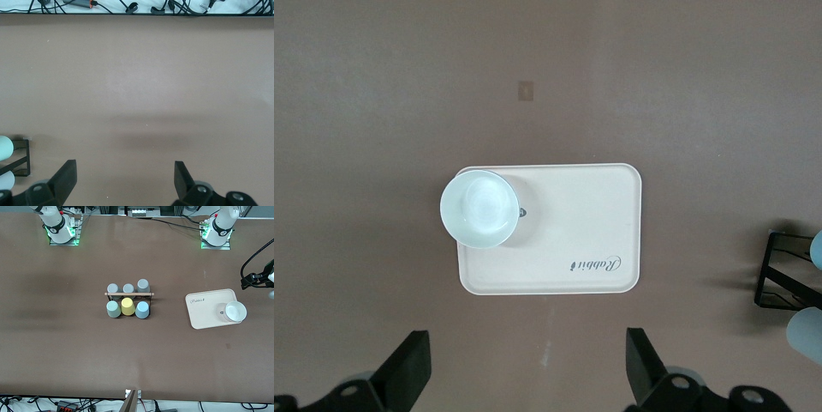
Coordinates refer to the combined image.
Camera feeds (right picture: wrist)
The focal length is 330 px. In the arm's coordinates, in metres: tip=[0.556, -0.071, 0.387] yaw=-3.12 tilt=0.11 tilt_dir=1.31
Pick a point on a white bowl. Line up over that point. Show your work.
White bowl: pixel (480, 207)
Where the gripper would land: (551, 200)
Error right in the picture ~ -0.114 m
Error up in the picture ~ -0.007 m
Picture right, in the arm's axes = (cos(yaw), sin(yaw)) = (cos(-3.12), sin(-3.12)) = (-1.000, -0.022)
Picture up, in the arm's axes = (-sin(yaw), cos(yaw)) = (0.022, -1.000)
Move = error right * picture right + error up * picture up = -0.114 * (-1.000, -0.022) + (-0.007) * (0.022, -1.000) = (0.114, 0.010) m
Target = tip + move = (0.556, -0.071) + (0.114, 0.010) = (0.670, -0.061) m
Distance to move = sqrt(0.114**2 + 0.010**2) = 0.114 m
Lined up before moving (within 0.02 m)? 0.114 >= 0.02, so no
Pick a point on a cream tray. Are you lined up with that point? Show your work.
Cream tray: pixel (565, 249)
Where the gripper would land: (551, 200)
Error right in the picture ~ 0.021 m
Error up in the picture ~ -0.084 m
Picture right, in the arm's axes = (cos(yaw), sin(yaw)) = (cos(-3.12), sin(-3.12)) = (-1.000, -0.022)
Picture up, in the arm's axes = (-sin(yaw), cos(yaw)) = (0.022, -1.000)
Move = error right * picture right + error up * picture up = 0.021 * (-1.000, -0.022) + (-0.084) * (0.022, -1.000) = (-0.023, 0.084) m
Target = tip + move = (0.556, -0.071) + (-0.023, 0.084) = (0.533, 0.013) m
Distance to move = sqrt((-0.023)**2 + 0.084**2) = 0.087 m
Lined up (within 0.02 m)? 0.087 >= 0.02, so no
